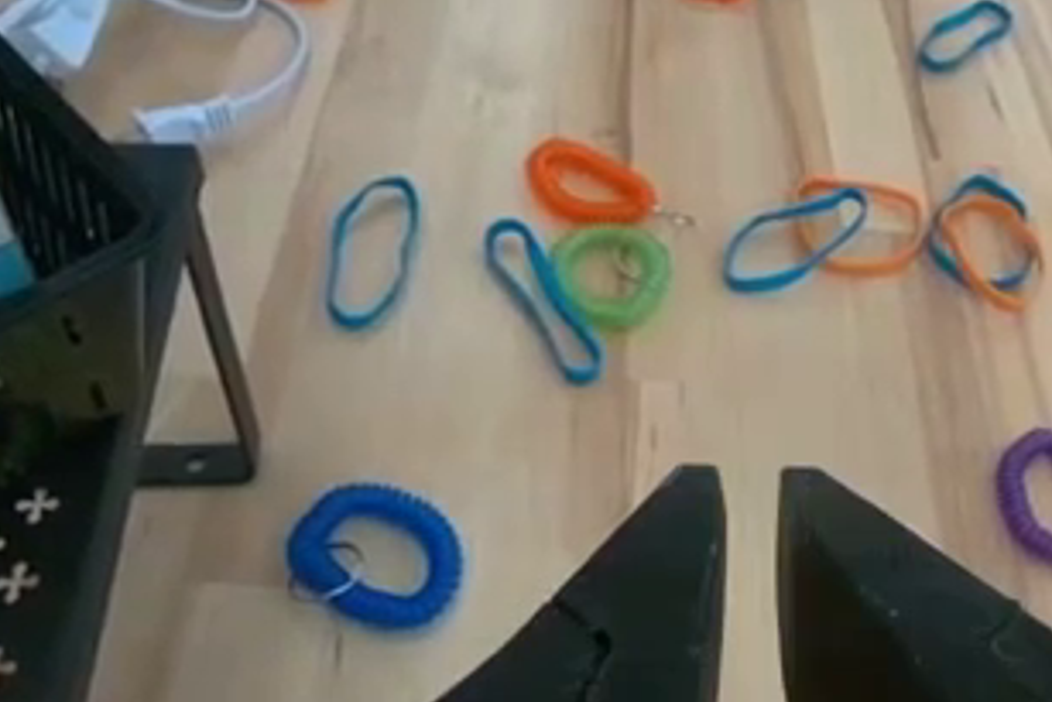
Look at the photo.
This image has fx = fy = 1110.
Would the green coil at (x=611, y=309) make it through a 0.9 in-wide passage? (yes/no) No.
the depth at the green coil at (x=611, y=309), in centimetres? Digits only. 43.2
